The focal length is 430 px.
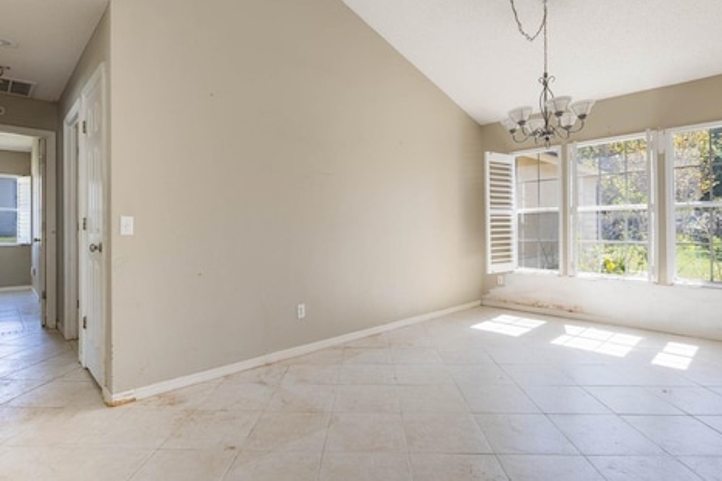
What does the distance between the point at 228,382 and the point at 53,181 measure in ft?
9.93

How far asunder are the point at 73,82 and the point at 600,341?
5.35 meters

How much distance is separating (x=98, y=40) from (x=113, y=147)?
869mm

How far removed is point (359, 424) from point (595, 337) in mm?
3004

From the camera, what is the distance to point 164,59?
273cm

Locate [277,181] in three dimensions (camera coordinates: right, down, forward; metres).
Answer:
(-0.70, -0.49, 3.44)

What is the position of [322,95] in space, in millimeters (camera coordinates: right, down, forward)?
(-359, -1321, 3775)

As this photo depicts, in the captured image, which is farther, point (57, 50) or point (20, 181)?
point (20, 181)

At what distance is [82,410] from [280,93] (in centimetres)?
263

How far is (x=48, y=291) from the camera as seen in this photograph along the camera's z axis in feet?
14.5

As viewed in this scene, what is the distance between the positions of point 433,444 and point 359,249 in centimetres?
217

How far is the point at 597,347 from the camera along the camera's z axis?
4066 mm

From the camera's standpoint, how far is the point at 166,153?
109 inches

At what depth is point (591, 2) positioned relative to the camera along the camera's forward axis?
3443mm

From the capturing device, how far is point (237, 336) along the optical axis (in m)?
3.22

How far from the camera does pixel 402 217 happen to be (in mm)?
4634

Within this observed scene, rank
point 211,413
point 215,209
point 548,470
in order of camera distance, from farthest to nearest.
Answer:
point 215,209 > point 211,413 > point 548,470

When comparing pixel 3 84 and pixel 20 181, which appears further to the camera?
pixel 20 181

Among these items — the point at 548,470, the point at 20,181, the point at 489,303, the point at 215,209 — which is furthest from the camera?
the point at 20,181

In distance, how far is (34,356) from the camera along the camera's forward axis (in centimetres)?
346

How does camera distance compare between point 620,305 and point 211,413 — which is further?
point 620,305

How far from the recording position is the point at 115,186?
2550 mm

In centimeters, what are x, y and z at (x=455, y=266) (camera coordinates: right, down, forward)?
(115, 31, 542)
